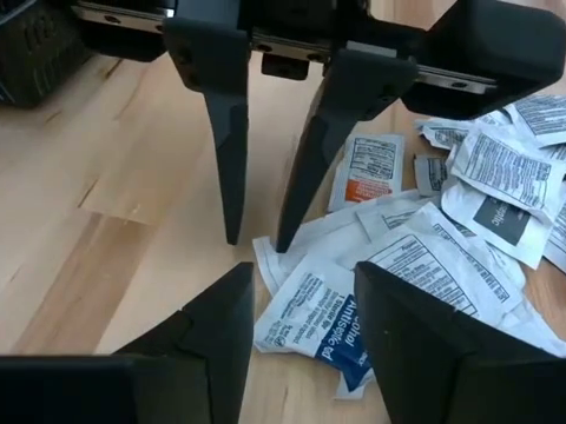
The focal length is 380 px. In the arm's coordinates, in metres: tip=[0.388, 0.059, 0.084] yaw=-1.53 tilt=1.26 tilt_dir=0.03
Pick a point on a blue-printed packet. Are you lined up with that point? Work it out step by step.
Blue-printed packet: pixel (317, 324)
Where the gripper would land if it went straight down: (300, 343)
Offset right in the picture ≈ 0.006 m
Offset up in the picture ≈ 0.008 m
Picture right, in the arm's axes = (cos(yaw), sin(yaw)) = (cos(-1.53), sin(-1.53)) = (0.041, -0.999)
Picture up, in the arm's axes = (-sin(yaw), cos(yaw)) = (0.999, 0.041)
Move = offset right · picture right + offset up · picture up = 0.006 · (0.041, -0.999) + 0.008 · (0.999, 0.041) = (0.008, -0.006) m
Target = tip + move = (0.388, 0.059) + (0.008, -0.006) = (0.396, 0.053) m
Length of the move = √(0.008² + (-0.006)²) = 0.010 m
Lined up (within 0.02 m)? 0.010 < 0.02, so yes
